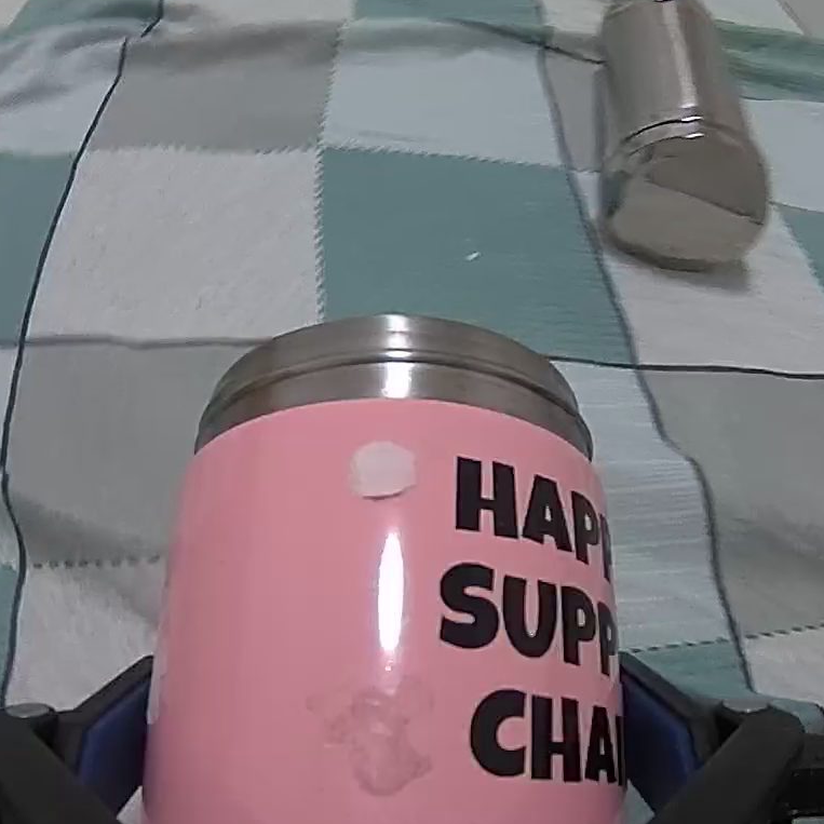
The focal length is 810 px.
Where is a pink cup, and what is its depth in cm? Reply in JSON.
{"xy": [394, 657], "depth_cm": 9.8}
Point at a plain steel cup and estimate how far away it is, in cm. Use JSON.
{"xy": [677, 126], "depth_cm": 25.6}
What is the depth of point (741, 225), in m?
0.271
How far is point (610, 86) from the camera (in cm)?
31.0
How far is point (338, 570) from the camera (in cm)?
10.4
